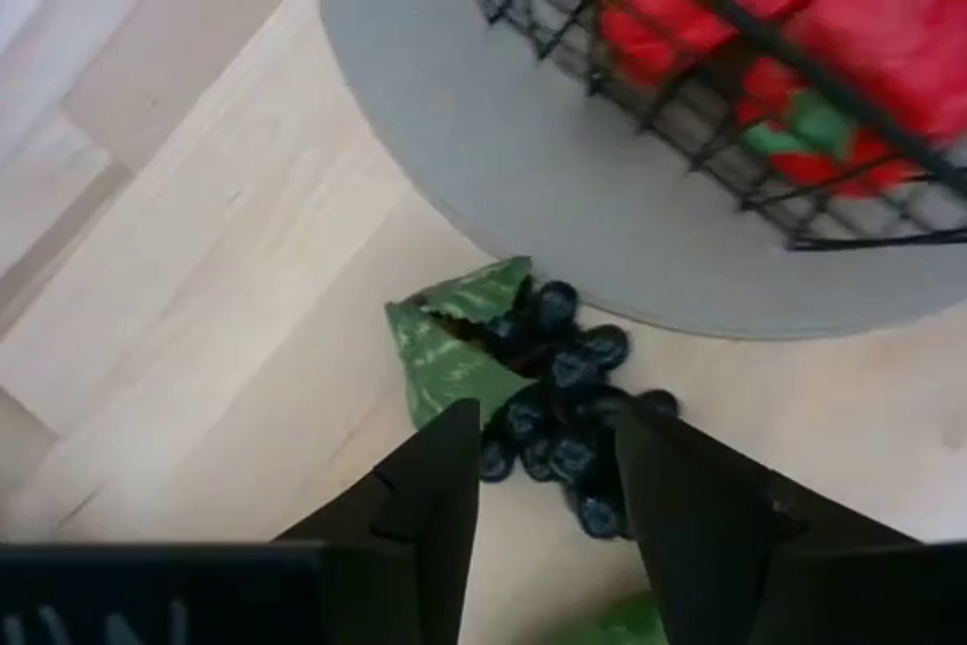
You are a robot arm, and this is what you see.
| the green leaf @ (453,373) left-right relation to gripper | left |
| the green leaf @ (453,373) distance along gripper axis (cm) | 8.0 |
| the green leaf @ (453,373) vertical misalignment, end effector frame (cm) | down by 2.5 |
